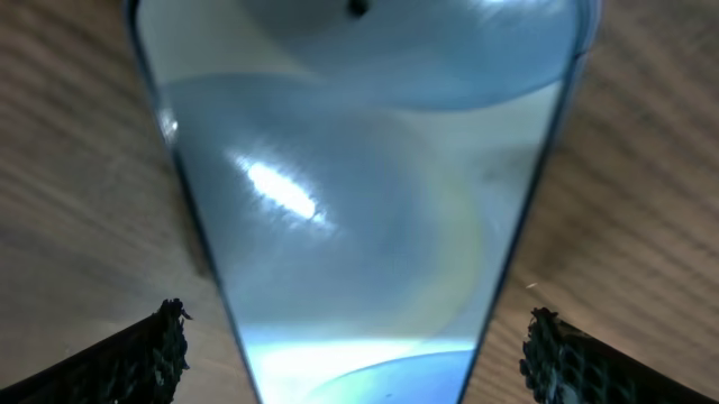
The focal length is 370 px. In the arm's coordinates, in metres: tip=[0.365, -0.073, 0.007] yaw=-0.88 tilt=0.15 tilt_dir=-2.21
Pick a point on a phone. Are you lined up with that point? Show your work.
Phone: pixel (361, 113)
Spot straight below the gripper: (355, 285)
Gap right in the image ≈ 0.001 m
Gap up in the image ≈ 0.053 m
Image right, in the arm's axes = (cos(yaw), sin(yaw)) = (cos(-0.88), sin(-0.88)) = (0.637, -0.771)
Image up, in the arm's axes = (-sin(yaw), cos(yaw)) = (0.771, 0.637)
Move = gap right × image right + gap up × image up = 0.001 × (0.637, -0.771) + 0.053 × (0.771, 0.637) = (0.041, 0.033) m
New position = tip + move = (0.365, -0.073) + (0.041, 0.033) = (0.406, -0.040) m
Distance to move = √(0.041² + 0.033²) = 0.053 m
Lined up (within 0.02 m)? 0.053 ≥ 0.02, so no
